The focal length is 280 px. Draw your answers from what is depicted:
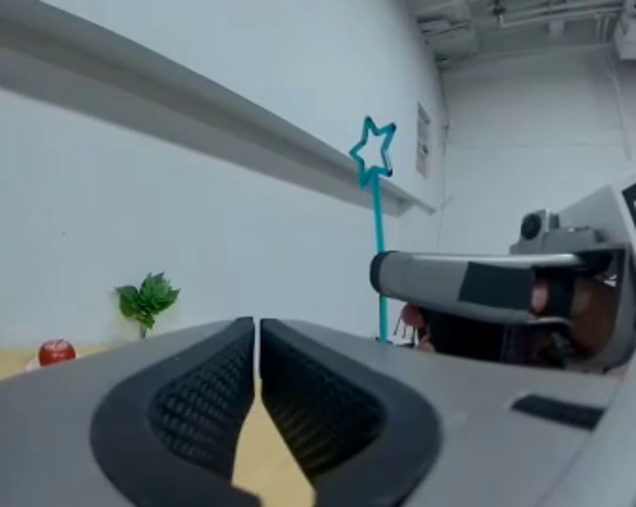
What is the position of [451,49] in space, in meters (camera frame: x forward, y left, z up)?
(2.543, -1.583, 2.094)

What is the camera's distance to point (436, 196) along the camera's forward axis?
2779 mm

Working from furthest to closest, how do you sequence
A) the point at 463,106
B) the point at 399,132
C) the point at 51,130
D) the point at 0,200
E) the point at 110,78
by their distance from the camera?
1. the point at 463,106
2. the point at 399,132
3. the point at 110,78
4. the point at 51,130
5. the point at 0,200

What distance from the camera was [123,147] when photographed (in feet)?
1.94

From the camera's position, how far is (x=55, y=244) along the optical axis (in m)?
0.51

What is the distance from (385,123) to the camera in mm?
1547

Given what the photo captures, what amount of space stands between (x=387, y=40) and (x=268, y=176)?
1345mm

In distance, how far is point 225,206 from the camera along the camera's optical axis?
909 mm

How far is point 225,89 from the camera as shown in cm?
64.4

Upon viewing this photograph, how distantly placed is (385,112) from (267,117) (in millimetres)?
982

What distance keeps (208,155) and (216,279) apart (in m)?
0.42

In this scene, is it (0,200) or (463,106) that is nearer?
(0,200)

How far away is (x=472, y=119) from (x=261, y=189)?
9.360 ft

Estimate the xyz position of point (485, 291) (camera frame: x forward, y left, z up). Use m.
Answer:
(0.136, -0.081, -0.021)

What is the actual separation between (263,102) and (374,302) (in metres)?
1.68

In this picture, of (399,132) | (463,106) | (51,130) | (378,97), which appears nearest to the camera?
(51,130)

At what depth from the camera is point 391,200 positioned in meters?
2.16

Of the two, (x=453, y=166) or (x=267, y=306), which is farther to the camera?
(x=453, y=166)

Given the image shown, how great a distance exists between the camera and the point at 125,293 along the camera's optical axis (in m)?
0.68

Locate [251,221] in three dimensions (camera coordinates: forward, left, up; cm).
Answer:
(102.1, 23.9, 11.3)

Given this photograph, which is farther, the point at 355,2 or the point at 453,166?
the point at 453,166

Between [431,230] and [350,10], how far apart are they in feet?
7.38

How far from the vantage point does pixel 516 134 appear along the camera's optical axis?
2573 mm
